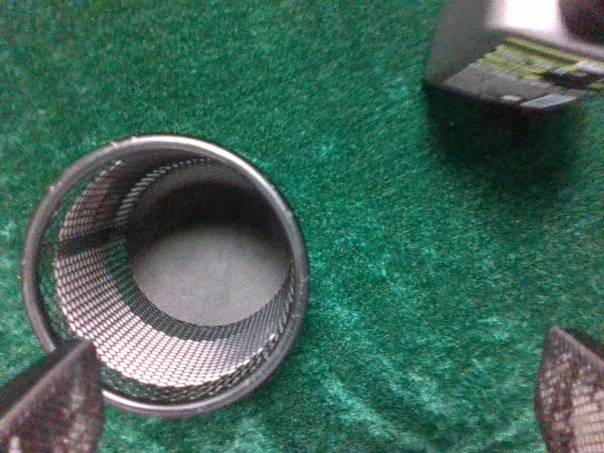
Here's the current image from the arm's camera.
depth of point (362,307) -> 28.0 centimetres.
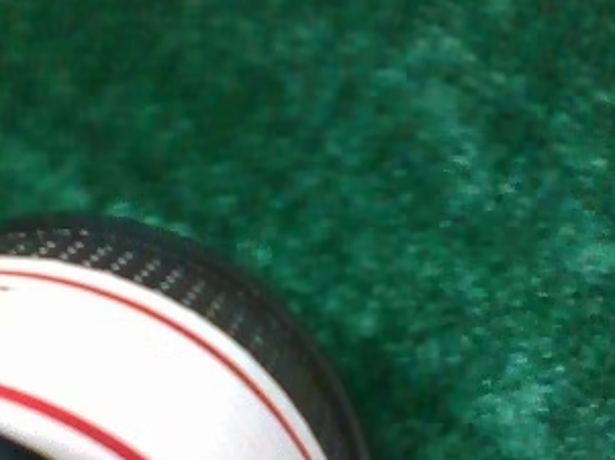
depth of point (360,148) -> 29.9 centimetres.
